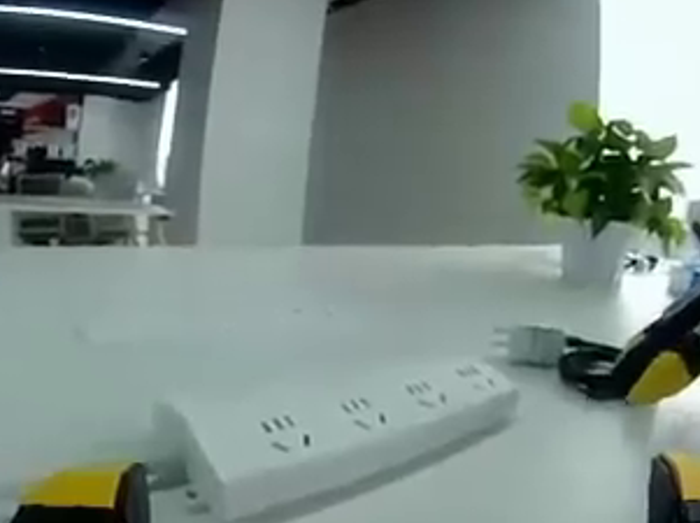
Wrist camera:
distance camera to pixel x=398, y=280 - 80 centimeters
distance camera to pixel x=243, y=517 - 19 centimeters
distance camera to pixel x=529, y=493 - 21 centimeters
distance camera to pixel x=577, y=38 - 224 centimeters
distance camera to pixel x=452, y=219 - 300 centimeters
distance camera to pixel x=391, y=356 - 42 centimeters
